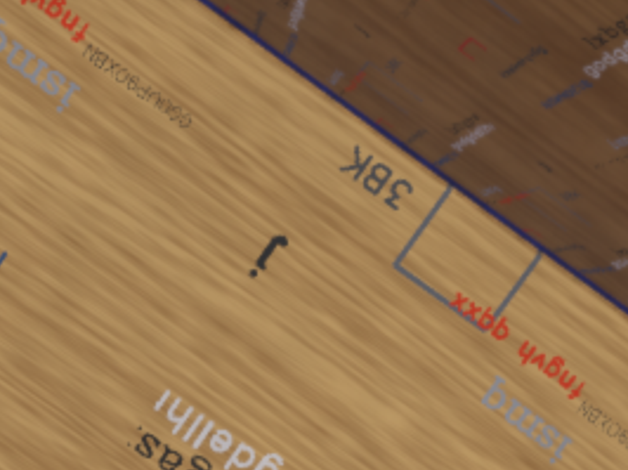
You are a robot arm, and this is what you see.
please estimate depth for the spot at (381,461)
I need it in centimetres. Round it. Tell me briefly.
I'd estimate 19 cm.
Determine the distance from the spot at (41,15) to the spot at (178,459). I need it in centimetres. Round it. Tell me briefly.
Straight line: 13 cm.
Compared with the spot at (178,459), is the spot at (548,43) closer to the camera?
no
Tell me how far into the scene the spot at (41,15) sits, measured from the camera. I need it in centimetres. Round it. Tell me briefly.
It's about 18 cm away.
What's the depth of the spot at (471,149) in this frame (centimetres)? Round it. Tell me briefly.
Close to 92 cm.
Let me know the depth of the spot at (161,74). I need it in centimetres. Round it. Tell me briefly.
About 19 cm.
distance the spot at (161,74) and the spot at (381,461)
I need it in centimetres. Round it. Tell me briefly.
roughly 13 cm
